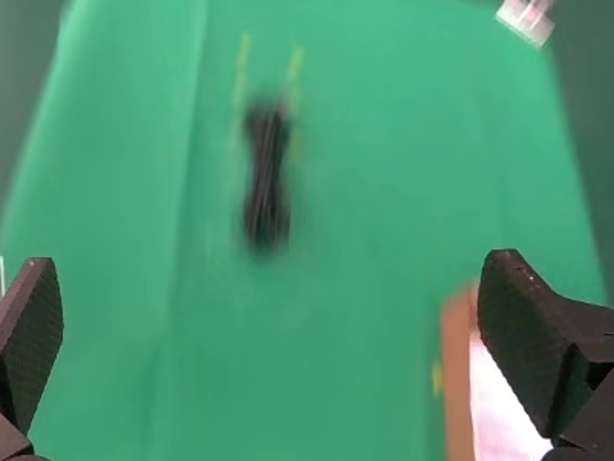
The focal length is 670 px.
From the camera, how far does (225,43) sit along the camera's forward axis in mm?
715

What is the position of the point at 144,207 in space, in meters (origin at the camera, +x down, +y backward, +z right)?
(-0.020, -0.580, -0.145)

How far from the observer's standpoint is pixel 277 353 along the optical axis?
1.820 ft

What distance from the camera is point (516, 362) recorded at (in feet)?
0.449

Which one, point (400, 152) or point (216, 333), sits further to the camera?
point (400, 152)

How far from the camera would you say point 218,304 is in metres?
0.558

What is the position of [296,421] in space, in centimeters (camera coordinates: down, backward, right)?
(15.2, -53.0, -1.0)

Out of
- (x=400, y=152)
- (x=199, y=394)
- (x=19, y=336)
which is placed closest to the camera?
(x=19, y=336)

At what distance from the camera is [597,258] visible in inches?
29.36

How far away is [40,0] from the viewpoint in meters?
0.658

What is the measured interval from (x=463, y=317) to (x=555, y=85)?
1.286ft

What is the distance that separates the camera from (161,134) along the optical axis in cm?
62.7

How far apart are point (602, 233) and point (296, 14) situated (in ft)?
1.373

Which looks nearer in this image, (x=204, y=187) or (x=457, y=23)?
(x=204, y=187)

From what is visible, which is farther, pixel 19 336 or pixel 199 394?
pixel 199 394

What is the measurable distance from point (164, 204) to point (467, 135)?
365mm

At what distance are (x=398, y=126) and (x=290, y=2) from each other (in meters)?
0.200

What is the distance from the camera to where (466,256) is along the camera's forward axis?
68.2 centimetres

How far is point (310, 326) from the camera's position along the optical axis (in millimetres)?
578

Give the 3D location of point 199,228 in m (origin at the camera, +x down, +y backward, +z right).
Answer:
(-0.001, -0.589, -0.097)

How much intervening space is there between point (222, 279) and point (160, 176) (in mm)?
114

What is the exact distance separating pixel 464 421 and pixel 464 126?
13.77 inches

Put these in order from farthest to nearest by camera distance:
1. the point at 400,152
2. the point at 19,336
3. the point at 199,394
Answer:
the point at 400,152 > the point at 199,394 > the point at 19,336
